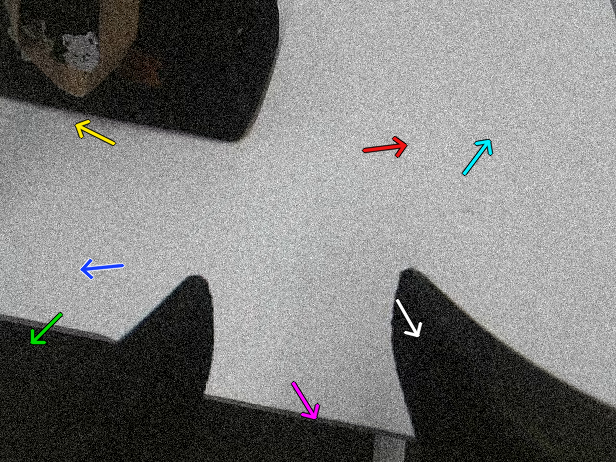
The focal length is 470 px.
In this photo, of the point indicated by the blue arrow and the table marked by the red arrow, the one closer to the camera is the point indicated by the blue arrow.
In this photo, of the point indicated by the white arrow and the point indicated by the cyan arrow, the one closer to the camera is the point indicated by the white arrow.
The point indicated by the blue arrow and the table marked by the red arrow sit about 27cm from each other.
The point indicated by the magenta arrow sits 29cm from the camera.
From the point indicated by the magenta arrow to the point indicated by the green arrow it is 18cm.
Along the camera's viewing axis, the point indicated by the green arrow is 30cm out.
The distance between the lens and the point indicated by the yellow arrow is 41cm.
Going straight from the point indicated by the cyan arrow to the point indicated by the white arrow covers 35cm.
